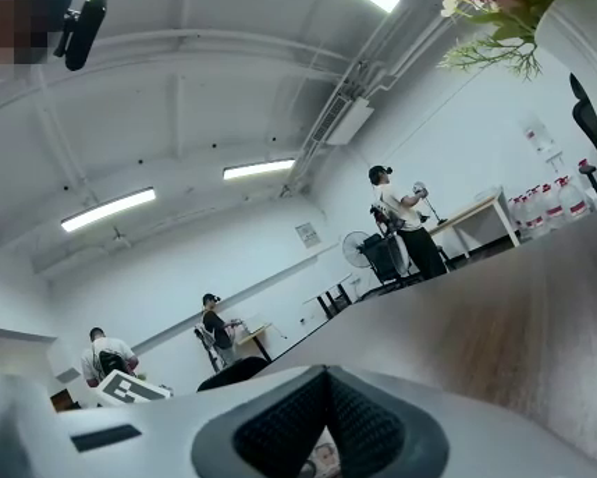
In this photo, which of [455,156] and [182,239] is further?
[182,239]

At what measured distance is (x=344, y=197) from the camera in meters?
4.130

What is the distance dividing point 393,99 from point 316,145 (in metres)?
1.448

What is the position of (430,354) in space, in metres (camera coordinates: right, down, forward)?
(0.191, 0.169, 0.244)

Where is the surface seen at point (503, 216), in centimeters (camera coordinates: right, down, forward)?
(186.1, -25.8, 141.4)

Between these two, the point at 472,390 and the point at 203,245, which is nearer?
the point at 472,390

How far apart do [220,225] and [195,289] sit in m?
1.215

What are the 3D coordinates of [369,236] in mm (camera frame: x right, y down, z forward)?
(1293, -63, 3714)

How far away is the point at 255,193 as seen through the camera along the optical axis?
4.023 m

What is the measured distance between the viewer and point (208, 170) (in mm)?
3152

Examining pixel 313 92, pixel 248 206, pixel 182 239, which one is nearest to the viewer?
pixel 313 92

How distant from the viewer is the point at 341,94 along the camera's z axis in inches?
100.92

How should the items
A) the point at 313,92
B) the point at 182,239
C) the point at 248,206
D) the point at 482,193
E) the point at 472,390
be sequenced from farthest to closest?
the point at 248,206, the point at 182,239, the point at 313,92, the point at 482,193, the point at 472,390

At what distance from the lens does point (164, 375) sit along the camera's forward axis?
255.0 cm

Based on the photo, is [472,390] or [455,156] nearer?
[472,390]

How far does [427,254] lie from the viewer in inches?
70.11

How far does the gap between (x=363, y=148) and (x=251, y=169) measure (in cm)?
194.8

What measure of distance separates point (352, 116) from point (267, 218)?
7.877 ft

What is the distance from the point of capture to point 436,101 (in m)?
2.208

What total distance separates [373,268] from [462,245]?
1.409 metres

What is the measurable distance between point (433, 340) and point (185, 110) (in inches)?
118.53

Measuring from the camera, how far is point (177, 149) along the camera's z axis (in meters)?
2.550

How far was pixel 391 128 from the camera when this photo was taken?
289.0 cm
